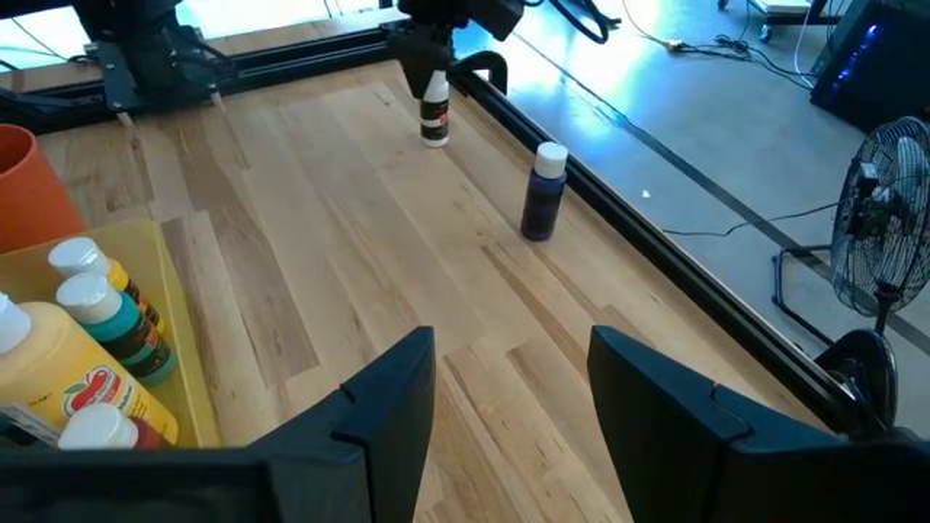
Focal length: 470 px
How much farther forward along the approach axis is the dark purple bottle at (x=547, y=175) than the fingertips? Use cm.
32.4 cm
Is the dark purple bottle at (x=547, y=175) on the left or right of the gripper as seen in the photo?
right
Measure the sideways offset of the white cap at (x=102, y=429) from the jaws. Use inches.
7.8 in left
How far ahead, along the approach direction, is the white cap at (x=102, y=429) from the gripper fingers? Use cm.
9.3 cm
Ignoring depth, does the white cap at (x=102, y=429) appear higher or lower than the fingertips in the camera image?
lower
